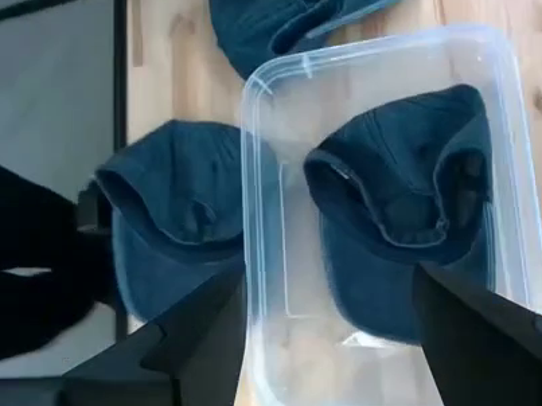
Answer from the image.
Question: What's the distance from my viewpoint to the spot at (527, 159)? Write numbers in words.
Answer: two hundred fifty-nine millimetres

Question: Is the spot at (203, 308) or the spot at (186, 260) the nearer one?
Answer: the spot at (203, 308)

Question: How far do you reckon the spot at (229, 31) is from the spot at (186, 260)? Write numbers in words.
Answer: two hundred fifty-five millimetres

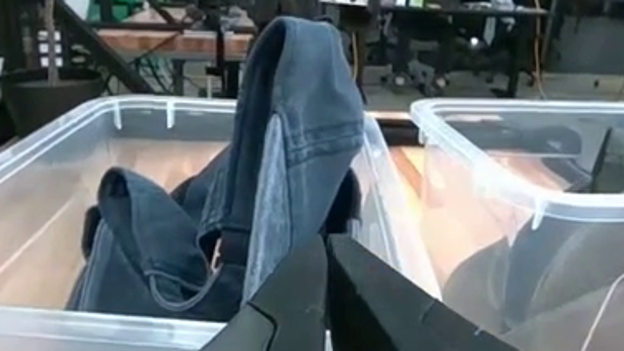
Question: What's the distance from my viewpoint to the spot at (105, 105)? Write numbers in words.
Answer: three hundred sixty millimetres

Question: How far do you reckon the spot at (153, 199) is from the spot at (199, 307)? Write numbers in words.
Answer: eighty-four millimetres

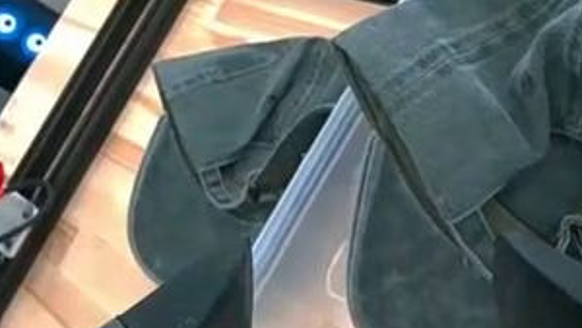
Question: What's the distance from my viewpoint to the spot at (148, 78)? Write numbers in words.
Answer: six hundred thirteen millimetres

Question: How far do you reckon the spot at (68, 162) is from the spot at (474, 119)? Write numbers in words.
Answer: four hundred fifty millimetres

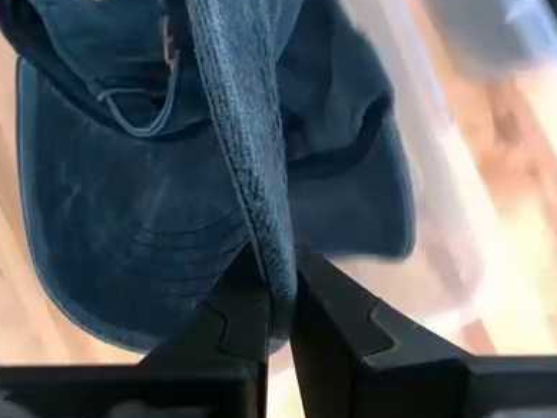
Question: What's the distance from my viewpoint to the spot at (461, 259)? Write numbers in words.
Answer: three hundred ninety-one millimetres

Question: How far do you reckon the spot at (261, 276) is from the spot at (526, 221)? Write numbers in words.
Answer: three hundred sixty-two millimetres

